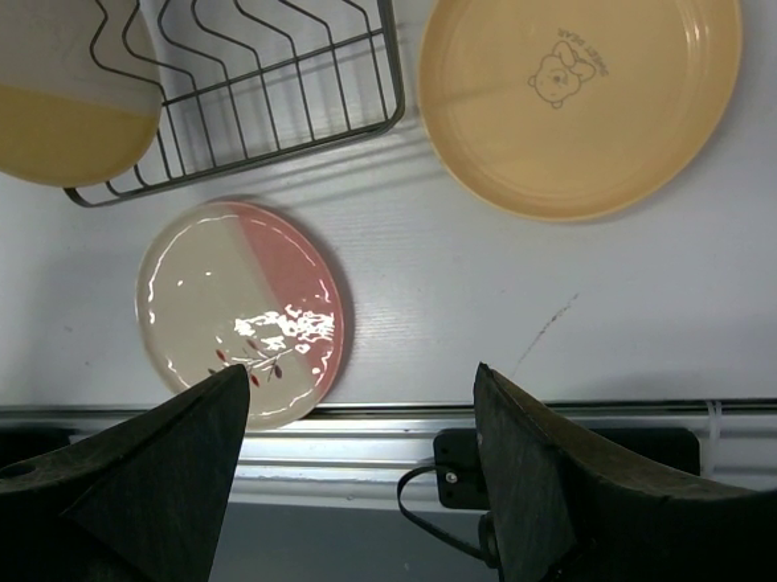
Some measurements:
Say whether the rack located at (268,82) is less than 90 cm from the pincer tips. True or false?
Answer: true
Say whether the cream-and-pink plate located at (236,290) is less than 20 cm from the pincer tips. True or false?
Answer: false
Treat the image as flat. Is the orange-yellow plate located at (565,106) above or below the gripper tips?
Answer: above
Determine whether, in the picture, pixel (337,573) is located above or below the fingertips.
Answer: below
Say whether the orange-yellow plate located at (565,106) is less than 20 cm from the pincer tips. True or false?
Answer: false
